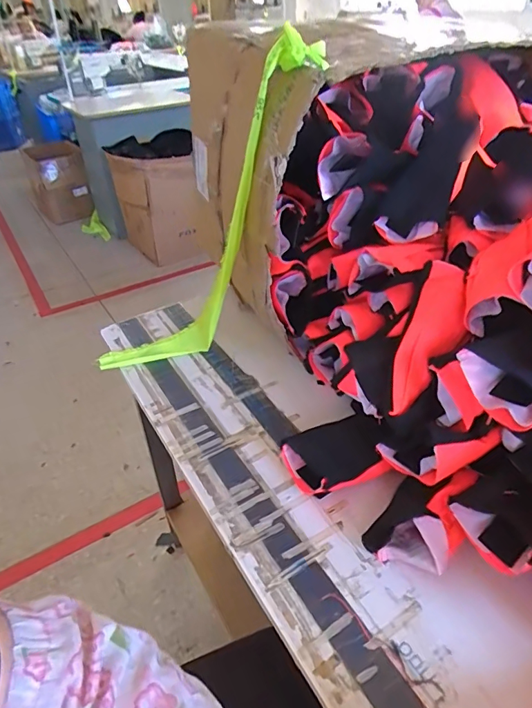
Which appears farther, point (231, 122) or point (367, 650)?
point (231, 122)

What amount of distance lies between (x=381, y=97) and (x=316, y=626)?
2.303 ft

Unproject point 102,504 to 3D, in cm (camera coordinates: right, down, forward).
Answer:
(-50.5, 46.7, 142.2)

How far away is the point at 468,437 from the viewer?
51.1 centimetres

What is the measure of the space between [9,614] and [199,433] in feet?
1.291

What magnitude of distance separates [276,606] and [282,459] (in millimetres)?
175

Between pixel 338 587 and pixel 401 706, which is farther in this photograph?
pixel 338 587

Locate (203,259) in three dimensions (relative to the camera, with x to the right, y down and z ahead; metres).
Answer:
(-0.368, -0.559, 2.707)

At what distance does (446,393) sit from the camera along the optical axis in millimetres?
516

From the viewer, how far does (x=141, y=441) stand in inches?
63.22

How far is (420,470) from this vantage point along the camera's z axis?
1.705 ft

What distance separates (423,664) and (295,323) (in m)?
0.457

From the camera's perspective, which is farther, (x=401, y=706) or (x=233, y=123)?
(x=233, y=123)

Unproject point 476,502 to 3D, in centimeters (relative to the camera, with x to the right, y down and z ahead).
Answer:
(21.9, 15.5, 47.8)

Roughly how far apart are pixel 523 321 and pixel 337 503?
29.5 cm

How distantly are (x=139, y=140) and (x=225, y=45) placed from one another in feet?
6.757

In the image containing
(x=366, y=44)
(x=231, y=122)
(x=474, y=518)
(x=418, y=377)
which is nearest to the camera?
(x=474, y=518)

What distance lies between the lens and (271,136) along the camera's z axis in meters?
0.588

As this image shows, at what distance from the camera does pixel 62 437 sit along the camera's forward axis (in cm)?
163.7

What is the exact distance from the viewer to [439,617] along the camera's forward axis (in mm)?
463

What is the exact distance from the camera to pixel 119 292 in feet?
7.785

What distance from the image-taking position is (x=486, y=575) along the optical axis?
0.475m

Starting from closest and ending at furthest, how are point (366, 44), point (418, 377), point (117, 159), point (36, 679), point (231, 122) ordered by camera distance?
point (36, 679) < point (418, 377) < point (366, 44) < point (231, 122) < point (117, 159)
